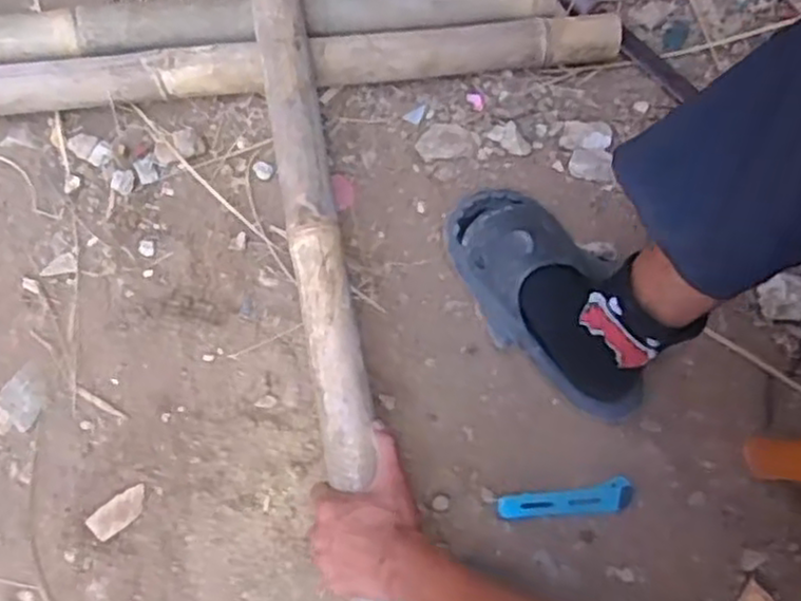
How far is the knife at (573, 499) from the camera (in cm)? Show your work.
Edges: (497, 514), (633, 492)
Physical size across the line of sight ≈ 14.7 cm
Apparent size = sqrt((633 - 497)^2 + (514 - 492)^2) = 138 px
Focal length ≈ 740 px
Distance = focal length * physical size / apparent size = 740 * 14.7 / 138 = 78.8 cm
